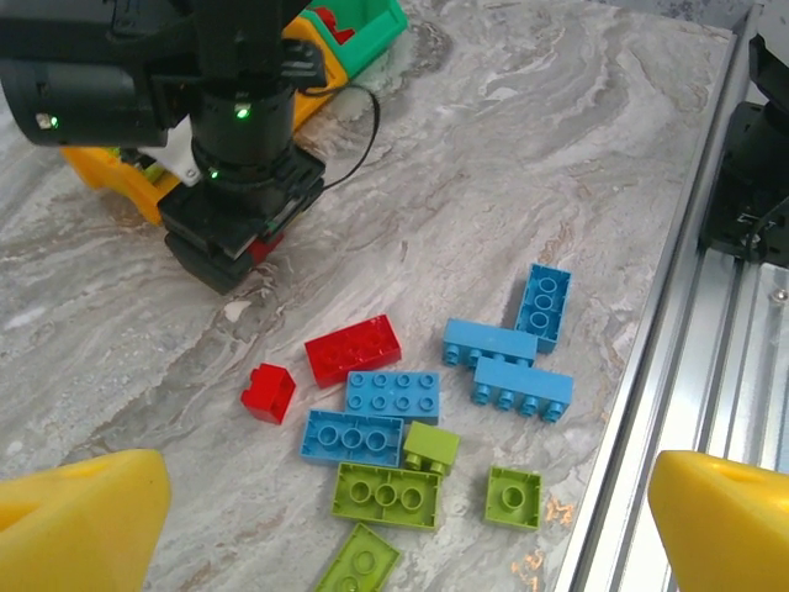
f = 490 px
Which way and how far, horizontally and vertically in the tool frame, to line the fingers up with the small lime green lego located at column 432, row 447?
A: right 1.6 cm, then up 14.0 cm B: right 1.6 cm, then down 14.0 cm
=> B: right 1.6 cm, then down 14.0 cm
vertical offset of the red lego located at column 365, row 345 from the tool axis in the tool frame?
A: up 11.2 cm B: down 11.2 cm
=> B: down 11.2 cm
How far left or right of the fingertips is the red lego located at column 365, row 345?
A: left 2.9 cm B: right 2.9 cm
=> A: left 2.9 cm
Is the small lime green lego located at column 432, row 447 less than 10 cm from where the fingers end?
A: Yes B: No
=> B: No
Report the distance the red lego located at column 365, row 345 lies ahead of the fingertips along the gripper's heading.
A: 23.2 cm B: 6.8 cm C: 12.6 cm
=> A: 23.2 cm
